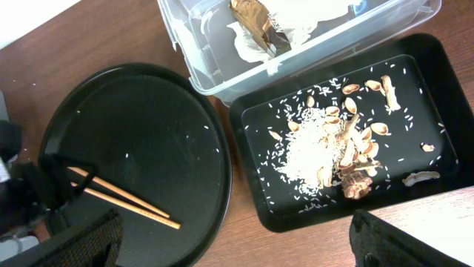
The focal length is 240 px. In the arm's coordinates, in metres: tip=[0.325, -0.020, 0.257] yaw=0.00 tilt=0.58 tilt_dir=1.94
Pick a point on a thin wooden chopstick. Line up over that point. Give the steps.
Thin wooden chopstick: at (76, 170)
Where the gripper would land: (277, 177)
Offset right in the picture ≈ -0.360 m
Offset up in the picture ≈ 0.005 m
Picture right, in the arm's axes = (cos(yaw), sin(yaw)) = (cos(0.00), sin(0.00)) = (1.000, 0.000)
Picture up, in the arm's axes = (-sin(yaw), cos(yaw)) = (0.000, 1.000)
Move = offset right × picture right + offset up × picture up = -0.360 × (1.000, 0.000) + 0.005 × (0.000, 1.000) = (-0.360, 0.005) m
Goal = tip + move = (0.325, -0.020) + (-0.360, 0.005) = (-0.035, -0.015) m
Distance to move = √((-0.360)² + 0.005²) = 0.360 m
Lined up to begin with (within 0.02 m)? 0.360 ≥ 0.02, so no
